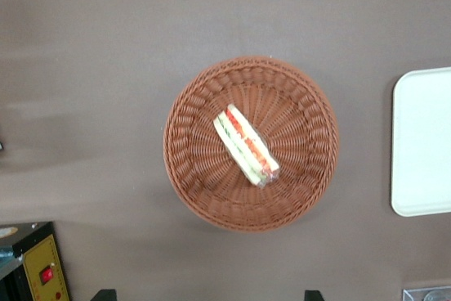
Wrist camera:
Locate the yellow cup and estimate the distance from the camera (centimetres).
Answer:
Can't see any yellow cup.
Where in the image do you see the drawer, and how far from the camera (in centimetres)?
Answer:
No drawer in this image.
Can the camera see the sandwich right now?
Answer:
Yes.
